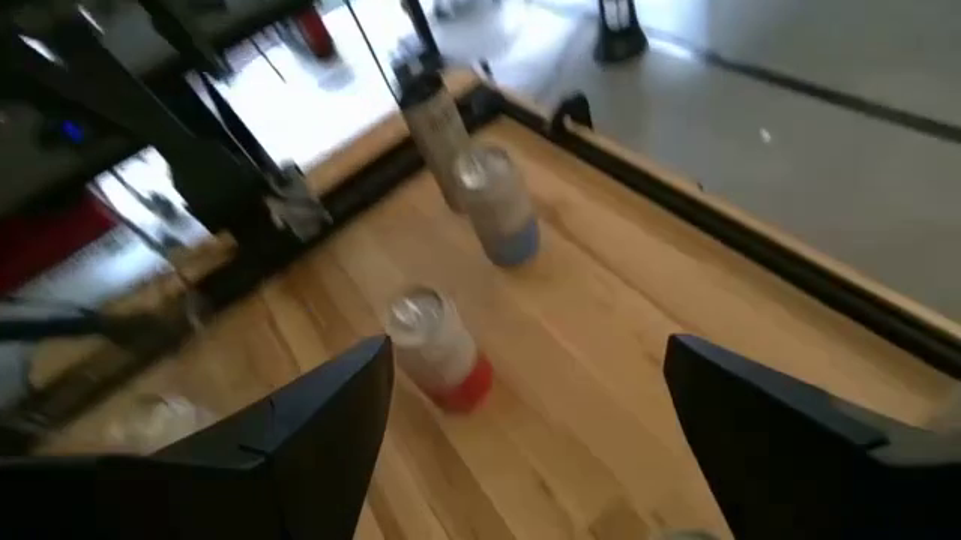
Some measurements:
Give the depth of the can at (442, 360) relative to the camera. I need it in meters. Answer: 0.372 meters.
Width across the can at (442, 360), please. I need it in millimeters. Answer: 58 millimeters.
